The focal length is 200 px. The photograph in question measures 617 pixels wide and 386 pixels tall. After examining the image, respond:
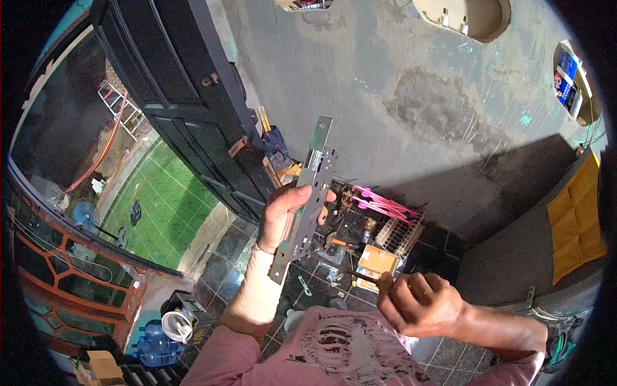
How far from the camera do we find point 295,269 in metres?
1.44

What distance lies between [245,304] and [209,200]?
1891 millimetres

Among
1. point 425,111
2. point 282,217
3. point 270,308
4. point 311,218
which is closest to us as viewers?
point 282,217

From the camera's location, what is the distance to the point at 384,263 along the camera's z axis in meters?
1.36

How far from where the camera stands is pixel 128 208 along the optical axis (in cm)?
210.8

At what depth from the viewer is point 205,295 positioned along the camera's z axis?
1395 mm

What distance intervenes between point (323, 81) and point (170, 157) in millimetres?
2787

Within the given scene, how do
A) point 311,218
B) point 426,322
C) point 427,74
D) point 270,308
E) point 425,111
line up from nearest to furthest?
point 426,322, point 311,218, point 270,308, point 427,74, point 425,111

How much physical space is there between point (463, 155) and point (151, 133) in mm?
4354

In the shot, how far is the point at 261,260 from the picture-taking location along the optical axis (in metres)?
0.27

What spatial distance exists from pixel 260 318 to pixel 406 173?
49.83 inches

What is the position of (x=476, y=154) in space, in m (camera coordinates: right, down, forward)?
(0.908, -0.225, 0.780)

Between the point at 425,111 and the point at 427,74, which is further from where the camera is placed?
the point at 425,111

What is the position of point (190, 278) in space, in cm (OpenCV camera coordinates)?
(-111.2, 77.0, 147.6)

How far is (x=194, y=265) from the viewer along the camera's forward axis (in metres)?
1.58

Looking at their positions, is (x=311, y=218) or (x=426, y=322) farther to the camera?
(x=311, y=218)

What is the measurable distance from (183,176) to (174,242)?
2.999 ft

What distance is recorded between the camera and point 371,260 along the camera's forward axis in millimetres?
1380

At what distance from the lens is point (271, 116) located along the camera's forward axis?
1.52m

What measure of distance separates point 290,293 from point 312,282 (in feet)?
0.63

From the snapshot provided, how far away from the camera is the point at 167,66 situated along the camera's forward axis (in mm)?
342

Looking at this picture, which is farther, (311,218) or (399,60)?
(399,60)

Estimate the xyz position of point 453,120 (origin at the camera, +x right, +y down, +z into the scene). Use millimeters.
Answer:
(703, -366, 730)
